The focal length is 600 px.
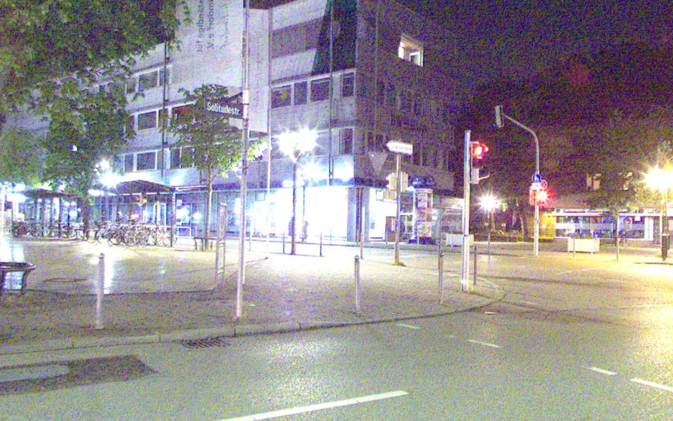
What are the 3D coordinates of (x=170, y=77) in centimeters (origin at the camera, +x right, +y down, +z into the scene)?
(-350, -267, 1231)

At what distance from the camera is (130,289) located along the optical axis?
34.2 feet

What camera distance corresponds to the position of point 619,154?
4382 centimetres

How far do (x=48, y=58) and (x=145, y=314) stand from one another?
4.15 metres

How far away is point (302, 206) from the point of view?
4514 cm

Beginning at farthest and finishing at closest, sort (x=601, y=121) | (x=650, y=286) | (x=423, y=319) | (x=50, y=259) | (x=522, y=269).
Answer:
1. (x=601, y=121)
2. (x=522, y=269)
3. (x=50, y=259)
4. (x=650, y=286)
5. (x=423, y=319)

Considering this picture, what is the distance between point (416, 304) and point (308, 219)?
114 feet

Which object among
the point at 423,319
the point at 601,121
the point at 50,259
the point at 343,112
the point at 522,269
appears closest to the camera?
the point at 423,319

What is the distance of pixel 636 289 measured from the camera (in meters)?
14.2

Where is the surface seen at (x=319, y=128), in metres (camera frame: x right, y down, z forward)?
(-1.21, -5.33, 40.74)

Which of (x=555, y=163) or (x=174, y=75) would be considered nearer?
(x=174, y=75)

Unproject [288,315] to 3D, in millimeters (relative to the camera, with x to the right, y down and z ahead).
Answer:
(-696, 1434, 8451)

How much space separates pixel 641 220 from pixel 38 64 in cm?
5281

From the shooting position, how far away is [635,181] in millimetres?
31526

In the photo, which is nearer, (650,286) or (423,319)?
(423,319)

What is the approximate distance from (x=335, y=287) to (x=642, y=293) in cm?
669

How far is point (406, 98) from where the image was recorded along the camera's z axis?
44.5 meters

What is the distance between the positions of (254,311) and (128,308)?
182cm

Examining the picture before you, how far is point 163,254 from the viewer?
1797 cm

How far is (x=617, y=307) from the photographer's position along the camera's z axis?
35.8 feet

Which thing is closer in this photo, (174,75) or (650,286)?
(174,75)

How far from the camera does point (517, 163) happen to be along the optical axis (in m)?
50.0

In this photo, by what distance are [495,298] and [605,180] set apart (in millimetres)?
36803
